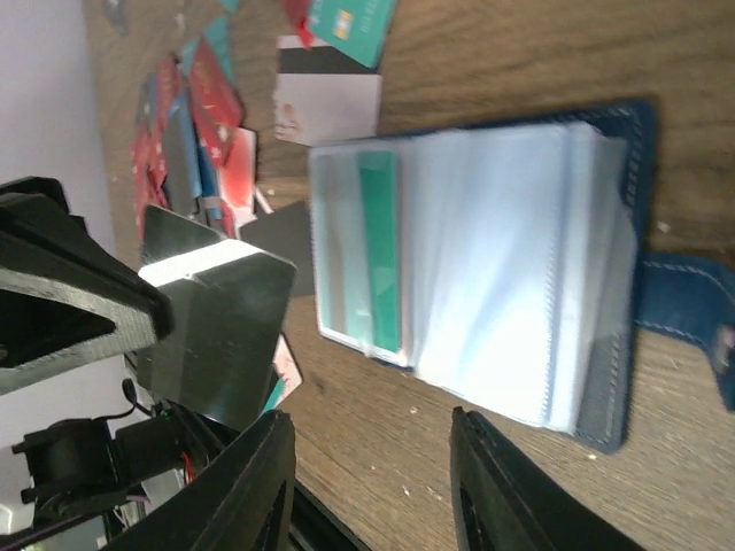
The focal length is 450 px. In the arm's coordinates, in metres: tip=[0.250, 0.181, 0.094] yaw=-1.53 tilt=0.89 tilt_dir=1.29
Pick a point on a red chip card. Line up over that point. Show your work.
Red chip card: pixel (213, 92)
Going straight down, the gripper lands at: (545, 358)
Offset right in the picture ≈ -0.257 m
Offset up in the picture ≈ 0.120 m
Picture right, in the arm's axes = (cos(yaw), sin(yaw)) = (cos(-1.53), sin(-1.53)) = (0.041, -0.999)
Picture up, in the arm's axes = (-sin(yaw), cos(yaw)) = (0.999, 0.041)
Move = offset right · picture right + offset up · picture up = -0.257 · (0.041, -0.999) + 0.120 · (0.999, 0.041) = (0.109, 0.262) m
Target = tip + move = (0.250, 0.181) + (0.109, 0.262) = (0.359, 0.443) m
Length of the move = √(0.109² + 0.262²) = 0.284 m
Lined up already (within 0.02 m)? 0.284 ≥ 0.02, so no
